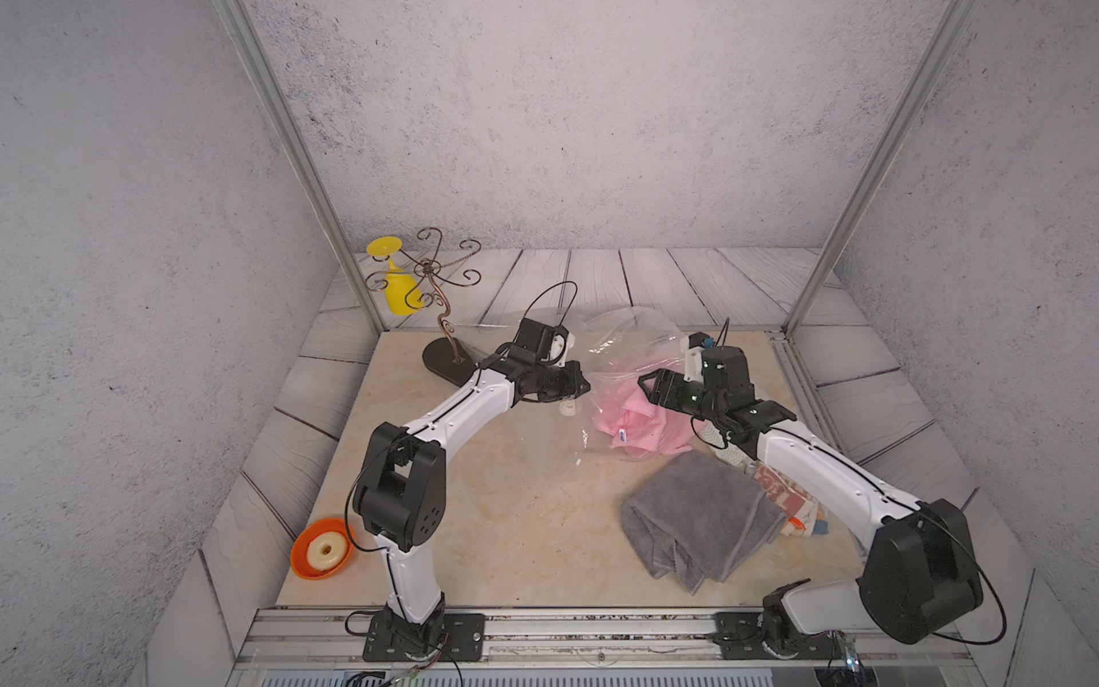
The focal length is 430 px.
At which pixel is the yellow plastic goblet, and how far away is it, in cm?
(401, 288), 98.1 cm
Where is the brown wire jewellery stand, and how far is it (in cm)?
(429, 267), 92.0 cm
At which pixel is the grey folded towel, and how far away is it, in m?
(696, 520), 0.834 m
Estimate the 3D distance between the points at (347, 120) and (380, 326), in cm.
54.8
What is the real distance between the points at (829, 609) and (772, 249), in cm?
82.0
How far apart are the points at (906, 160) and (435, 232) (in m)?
0.979
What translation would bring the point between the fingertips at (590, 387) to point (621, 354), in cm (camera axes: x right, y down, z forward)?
7.8, -7.0, 9.9
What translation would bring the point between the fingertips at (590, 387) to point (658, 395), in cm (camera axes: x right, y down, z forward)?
11.4, 0.7, -11.9
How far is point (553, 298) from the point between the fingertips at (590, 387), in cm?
23.3
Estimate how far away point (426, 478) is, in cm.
48.2
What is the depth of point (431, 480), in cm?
48.6
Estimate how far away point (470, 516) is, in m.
0.899
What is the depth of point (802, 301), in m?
1.177
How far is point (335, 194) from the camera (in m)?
0.963
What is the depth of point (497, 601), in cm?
79.1
